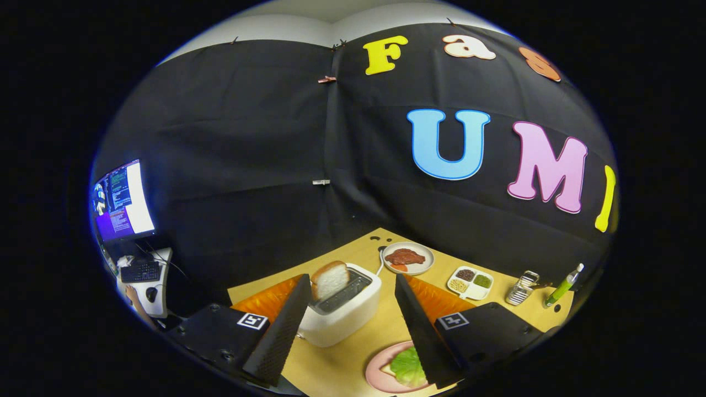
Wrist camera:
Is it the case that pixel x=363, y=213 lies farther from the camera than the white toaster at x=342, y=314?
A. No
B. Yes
B. Yes
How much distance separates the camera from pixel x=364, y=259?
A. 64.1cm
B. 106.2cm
A. 64.1cm
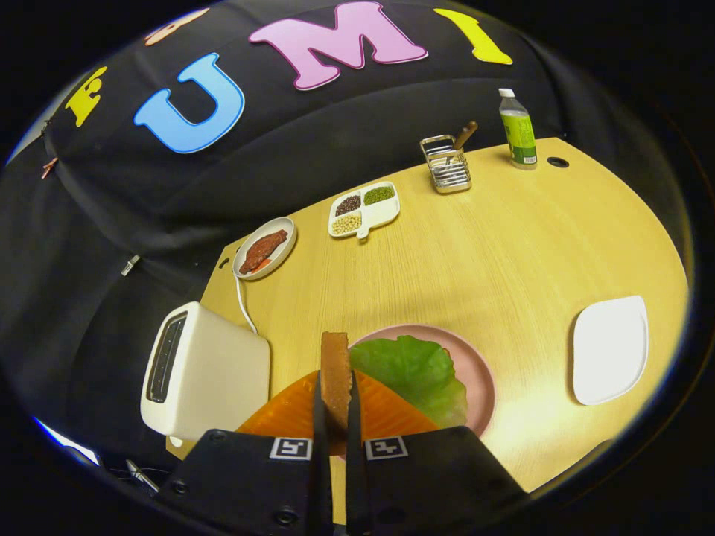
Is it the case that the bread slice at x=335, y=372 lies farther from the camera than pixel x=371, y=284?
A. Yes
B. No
B. No
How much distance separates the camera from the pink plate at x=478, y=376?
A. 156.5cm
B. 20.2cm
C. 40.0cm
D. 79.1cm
B. 20.2cm
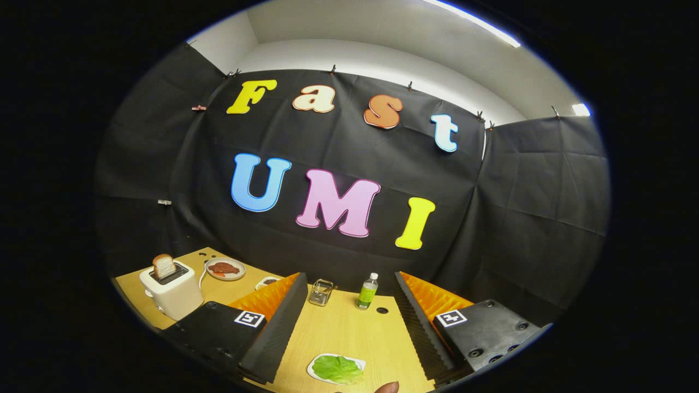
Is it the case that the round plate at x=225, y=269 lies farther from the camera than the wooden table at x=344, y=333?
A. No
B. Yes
B. Yes
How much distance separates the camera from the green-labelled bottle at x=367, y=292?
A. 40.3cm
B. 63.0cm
B. 63.0cm
